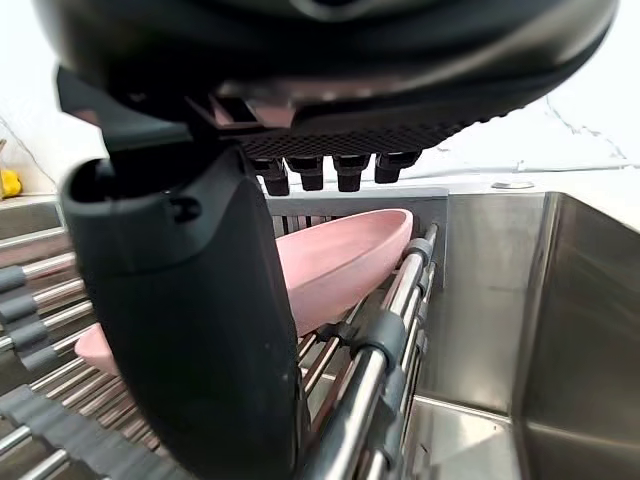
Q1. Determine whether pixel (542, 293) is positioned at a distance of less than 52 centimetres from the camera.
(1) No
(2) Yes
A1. 2

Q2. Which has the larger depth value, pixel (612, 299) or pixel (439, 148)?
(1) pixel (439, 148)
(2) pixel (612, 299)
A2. 1

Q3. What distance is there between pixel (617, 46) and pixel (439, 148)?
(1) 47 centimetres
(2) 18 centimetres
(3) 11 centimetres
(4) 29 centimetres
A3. 2

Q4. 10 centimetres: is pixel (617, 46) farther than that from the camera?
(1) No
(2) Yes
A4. 2

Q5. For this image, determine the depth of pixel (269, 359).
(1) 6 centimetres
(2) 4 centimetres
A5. 1

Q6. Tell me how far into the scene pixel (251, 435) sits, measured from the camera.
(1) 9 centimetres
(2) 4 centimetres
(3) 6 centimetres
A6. 3

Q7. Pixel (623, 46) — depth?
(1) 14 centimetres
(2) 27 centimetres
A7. 2

